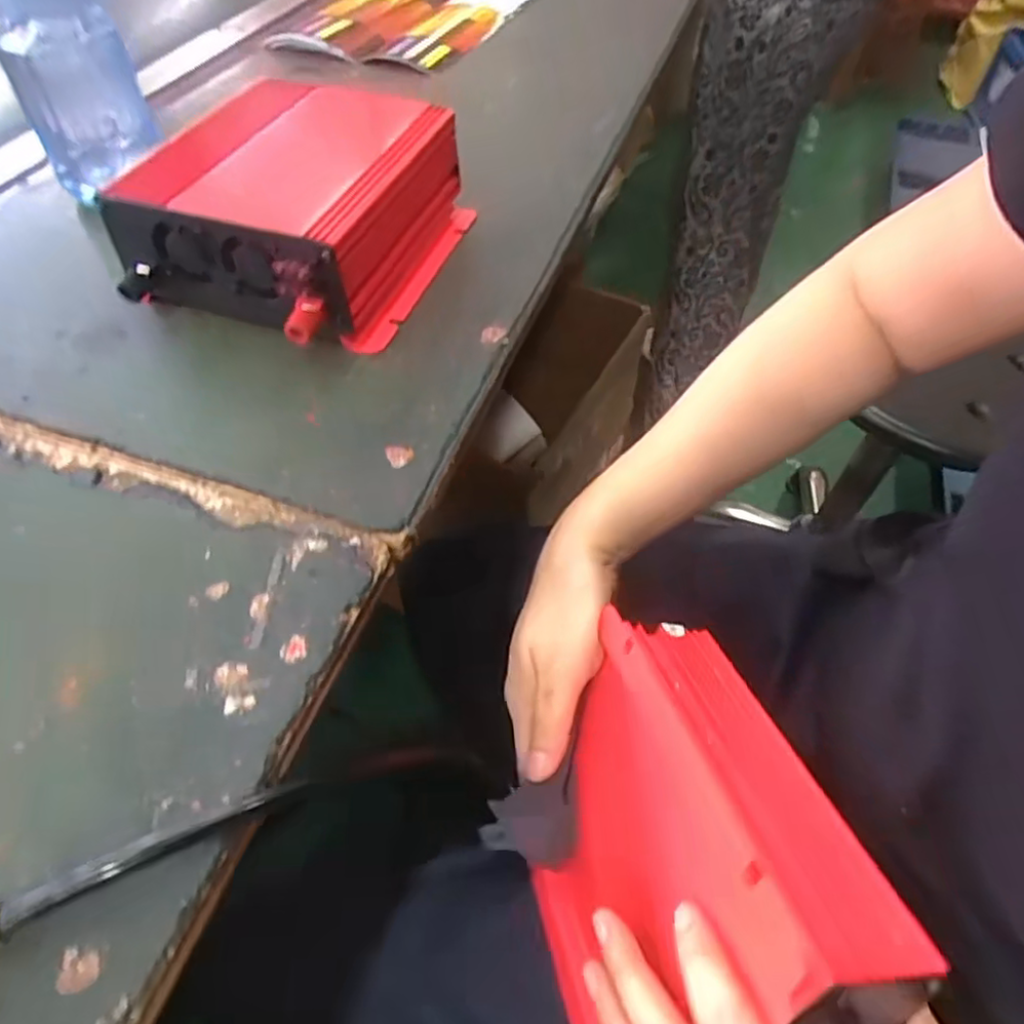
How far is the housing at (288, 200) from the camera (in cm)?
41.5
